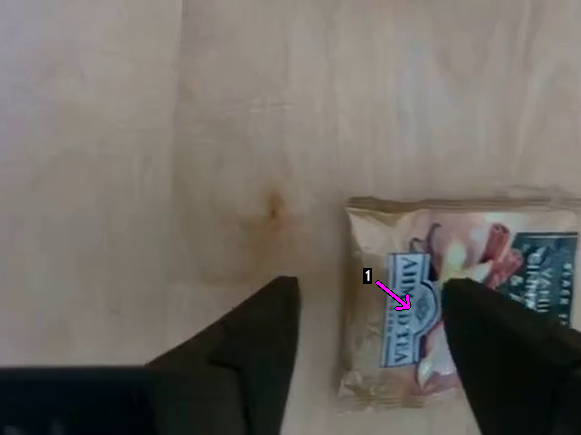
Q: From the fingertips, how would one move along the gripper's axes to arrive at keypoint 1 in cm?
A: The fingertips will meet keypoint 1 after a gripper-frame move of 1.0 cm right, 0.4 cm down and 0.5 cm back.
